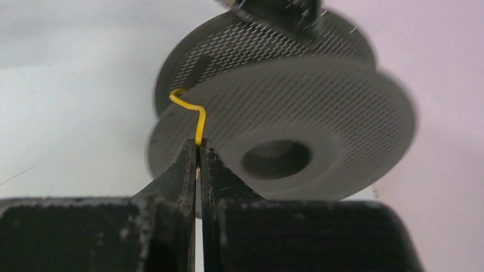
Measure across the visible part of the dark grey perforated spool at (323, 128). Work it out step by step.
Real size ≈ 14.2 cm
Endpoints: (205, 128), (413, 128)
Size in the image = 413 − 205 = 208 px
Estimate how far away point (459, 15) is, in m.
0.513
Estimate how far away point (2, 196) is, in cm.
33.9
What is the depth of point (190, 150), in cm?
12.2
